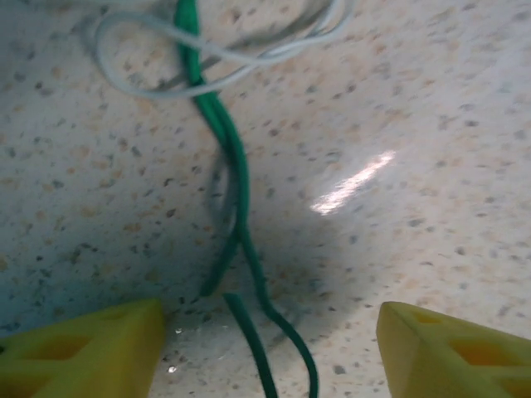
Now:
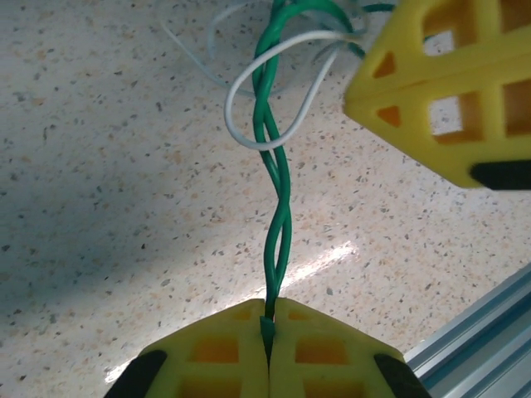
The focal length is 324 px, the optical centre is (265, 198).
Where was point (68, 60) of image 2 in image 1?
out of view
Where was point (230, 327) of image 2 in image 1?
on the gripper
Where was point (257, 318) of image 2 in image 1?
on the gripper
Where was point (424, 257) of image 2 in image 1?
[493, 272]
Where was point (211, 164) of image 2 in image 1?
[68, 251]
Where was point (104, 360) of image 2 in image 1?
out of view
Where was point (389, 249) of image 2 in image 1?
[432, 279]
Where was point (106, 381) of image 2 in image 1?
out of view
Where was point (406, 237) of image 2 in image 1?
[460, 252]
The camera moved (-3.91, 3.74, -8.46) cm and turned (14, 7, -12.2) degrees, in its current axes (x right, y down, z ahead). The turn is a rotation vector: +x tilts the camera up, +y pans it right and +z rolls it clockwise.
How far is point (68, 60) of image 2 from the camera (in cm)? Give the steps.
Same point in image 1: out of view, so can't triangulate
Depth ≈ 13.6 cm
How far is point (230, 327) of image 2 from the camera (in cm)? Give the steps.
Same point in image 1: it moves with the camera, so can't triangulate
Depth ≈ 7.3 cm
